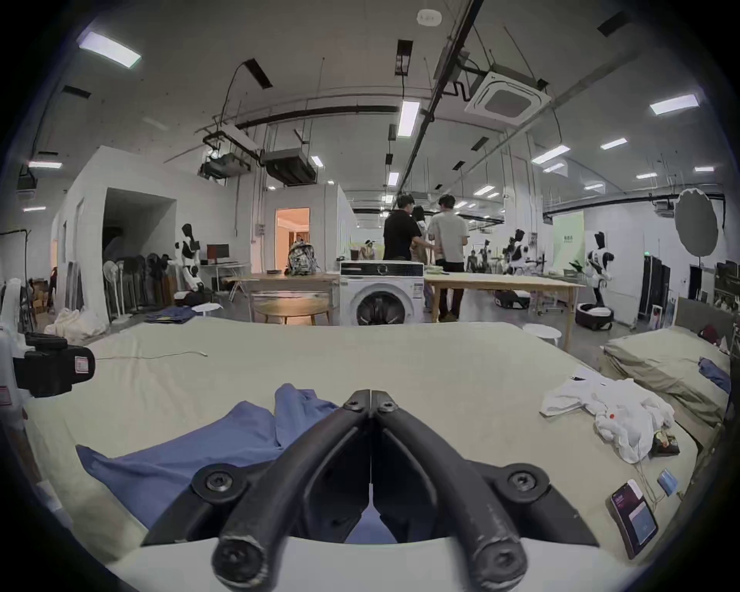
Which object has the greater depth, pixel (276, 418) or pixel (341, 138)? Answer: Pixel (341, 138).
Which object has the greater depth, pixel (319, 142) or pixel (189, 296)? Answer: Pixel (319, 142).
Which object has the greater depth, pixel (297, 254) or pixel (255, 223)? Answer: Pixel (255, 223).
